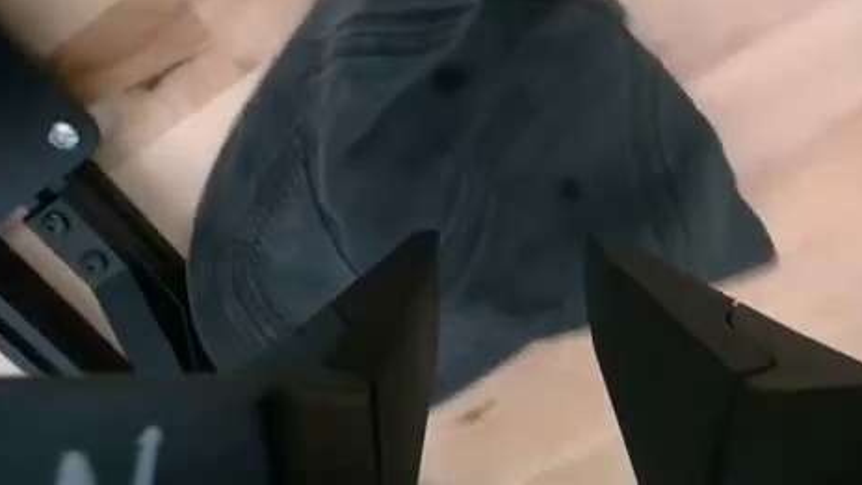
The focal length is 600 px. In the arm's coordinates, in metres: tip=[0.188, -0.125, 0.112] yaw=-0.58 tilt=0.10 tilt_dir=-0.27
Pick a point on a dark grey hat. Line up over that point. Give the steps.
Dark grey hat: at (465, 110)
Going straight down, the gripper lands at: (465, 124)
Error right in the picture ≈ 0.000 m
Error up in the picture ≈ 0.005 m
Picture right, in the arm's axes = (cos(yaw), sin(yaw)) = (cos(-0.58), sin(-0.58)) = (0.836, -0.548)
Picture up, in the arm's axes = (-sin(yaw), cos(yaw)) = (0.548, 0.836)
Move = error right × picture right + error up × picture up = 0.000 × (0.836, -0.548) + 0.005 × (0.548, 0.836) = (0.003, 0.004) m
Target = tip + move = (0.188, -0.125) + (0.003, 0.004) = (0.191, -0.121) m
Distance to move = √(0.003² + 0.004²) = 0.005 m
Lined up to begin with (within 0.02 m)? 0.005 < 0.02, so yes
